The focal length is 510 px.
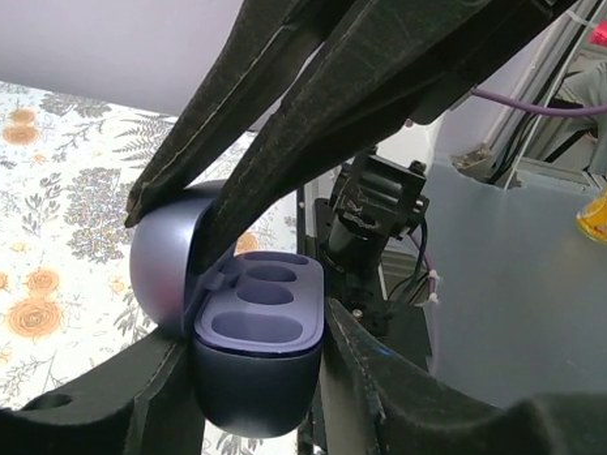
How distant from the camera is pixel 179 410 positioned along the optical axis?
9.5cm

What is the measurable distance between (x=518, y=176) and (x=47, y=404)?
0.87 m

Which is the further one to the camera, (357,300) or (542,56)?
(542,56)

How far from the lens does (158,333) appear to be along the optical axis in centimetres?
10.8

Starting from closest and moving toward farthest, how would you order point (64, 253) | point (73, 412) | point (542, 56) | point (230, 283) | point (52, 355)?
point (73, 412) → point (230, 283) → point (52, 355) → point (64, 253) → point (542, 56)

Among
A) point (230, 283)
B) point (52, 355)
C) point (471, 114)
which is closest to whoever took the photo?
point (230, 283)

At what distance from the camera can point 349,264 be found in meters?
0.55

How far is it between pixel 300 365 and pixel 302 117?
0.05m

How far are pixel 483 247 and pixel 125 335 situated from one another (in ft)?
1.51

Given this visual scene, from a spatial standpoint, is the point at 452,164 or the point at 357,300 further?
the point at 452,164

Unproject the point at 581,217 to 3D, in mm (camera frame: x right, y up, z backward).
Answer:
(402, 15, -767)

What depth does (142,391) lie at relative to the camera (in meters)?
0.08

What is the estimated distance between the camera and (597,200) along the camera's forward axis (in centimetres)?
74.5

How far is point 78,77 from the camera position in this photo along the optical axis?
2.342ft

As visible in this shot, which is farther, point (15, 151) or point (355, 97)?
point (15, 151)

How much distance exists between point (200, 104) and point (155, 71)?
0.67 meters

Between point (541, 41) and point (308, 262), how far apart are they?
0.70 meters

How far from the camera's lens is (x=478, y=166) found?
803 mm

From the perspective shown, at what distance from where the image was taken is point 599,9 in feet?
2.15

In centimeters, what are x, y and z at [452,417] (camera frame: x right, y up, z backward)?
(1.9, -2.5, -6.6)

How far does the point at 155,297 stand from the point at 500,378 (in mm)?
495

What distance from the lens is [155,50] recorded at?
69.4cm

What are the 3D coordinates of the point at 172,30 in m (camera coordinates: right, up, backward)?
(-0.174, 0.262, -0.678)
